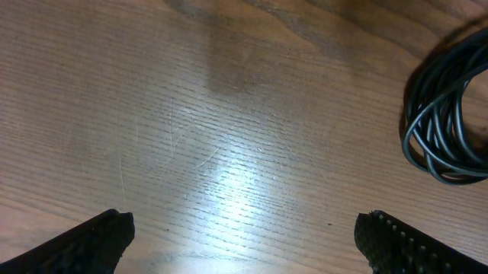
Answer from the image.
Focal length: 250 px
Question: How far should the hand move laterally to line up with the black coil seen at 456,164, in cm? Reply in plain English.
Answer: The off-center distance of the black coil seen at 456,164 from the gripper centerline is 13.4 cm to the right.

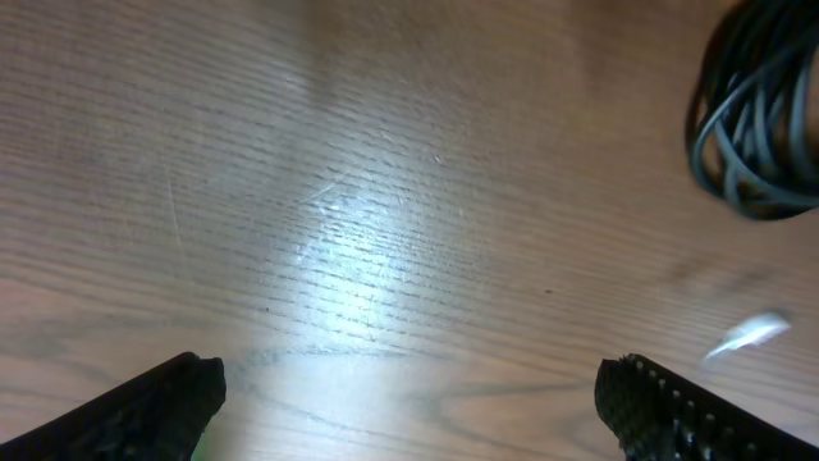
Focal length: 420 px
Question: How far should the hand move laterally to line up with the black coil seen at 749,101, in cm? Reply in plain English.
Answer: The off-center distance of the black coil seen at 749,101 from the gripper centerline is 11.4 cm to the right.

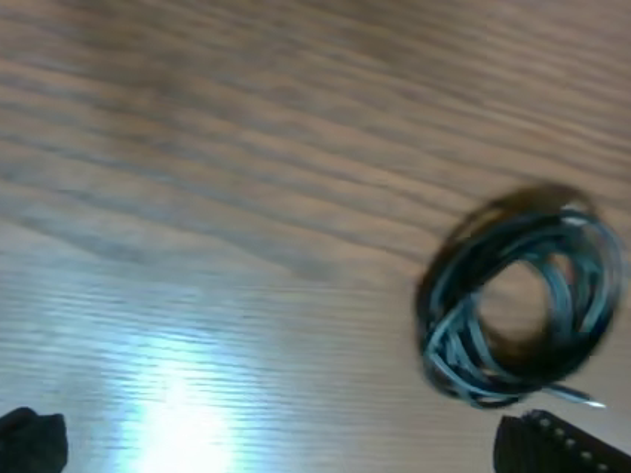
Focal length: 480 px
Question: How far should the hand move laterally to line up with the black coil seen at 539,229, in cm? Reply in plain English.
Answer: The off-center distance of the black coil seen at 539,229 from the gripper centerline is 12.2 cm to the right.

